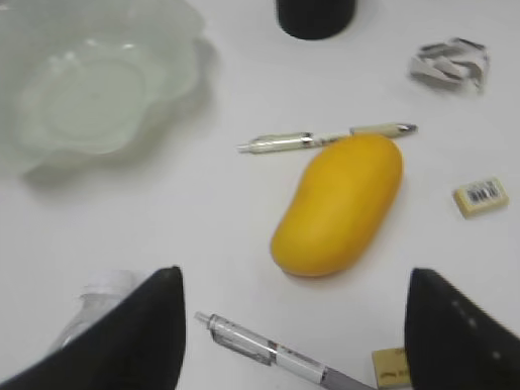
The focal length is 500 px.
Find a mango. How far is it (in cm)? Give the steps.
Location: (339, 204)
Endpoints: (304, 276), (375, 134)
Size in the image = sqrt((375 - 304)^2 + (276 - 134)^2) = 159 px
Physical size ≈ 11.1 cm
Distance from the camera = focal length * physical size / size in the image = 500 * 11.1 / 159 = 34.9 cm
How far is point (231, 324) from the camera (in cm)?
33.7
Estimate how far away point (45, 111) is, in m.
0.443
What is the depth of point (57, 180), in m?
0.413
